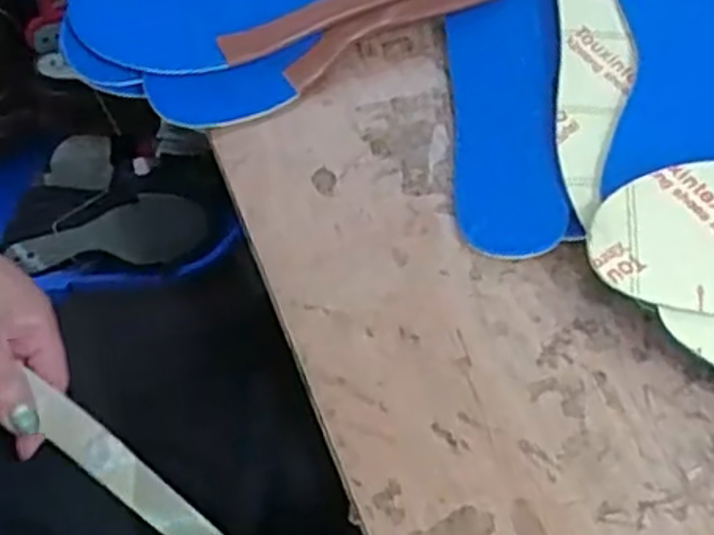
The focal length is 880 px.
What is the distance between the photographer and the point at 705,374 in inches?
15.68

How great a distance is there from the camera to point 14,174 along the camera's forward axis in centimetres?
113.4

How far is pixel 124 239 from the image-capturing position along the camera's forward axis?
1003 millimetres

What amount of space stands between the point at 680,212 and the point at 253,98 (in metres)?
0.210

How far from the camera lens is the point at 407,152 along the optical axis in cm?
44.4

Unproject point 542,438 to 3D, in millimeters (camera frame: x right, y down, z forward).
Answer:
(75, 70, 379)

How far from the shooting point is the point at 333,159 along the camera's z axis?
17.26 inches

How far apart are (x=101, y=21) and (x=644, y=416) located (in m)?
0.317

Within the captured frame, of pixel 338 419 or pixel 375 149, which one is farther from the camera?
pixel 375 149

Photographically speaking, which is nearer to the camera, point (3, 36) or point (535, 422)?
point (535, 422)

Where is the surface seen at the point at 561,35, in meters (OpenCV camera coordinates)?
(0.104, -0.120, 0.458)

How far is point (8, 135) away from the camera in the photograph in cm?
116.0

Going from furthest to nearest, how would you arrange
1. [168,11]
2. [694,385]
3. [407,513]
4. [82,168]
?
1. [82,168]
2. [168,11]
3. [694,385]
4. [407,513]

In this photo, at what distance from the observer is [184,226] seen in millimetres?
1003

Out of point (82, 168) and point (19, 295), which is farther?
point (82, 168)

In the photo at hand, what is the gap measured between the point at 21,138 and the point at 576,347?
0.952 metres

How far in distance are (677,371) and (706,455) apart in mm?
37

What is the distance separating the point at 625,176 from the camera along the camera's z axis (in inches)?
16.46

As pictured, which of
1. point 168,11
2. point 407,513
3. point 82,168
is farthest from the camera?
point 82,168

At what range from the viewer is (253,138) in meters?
0.445

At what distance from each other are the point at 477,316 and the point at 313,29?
17.4 centimetres

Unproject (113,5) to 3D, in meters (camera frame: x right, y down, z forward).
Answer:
(-0.126, -0.135, 0.436)

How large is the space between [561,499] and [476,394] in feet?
0.172
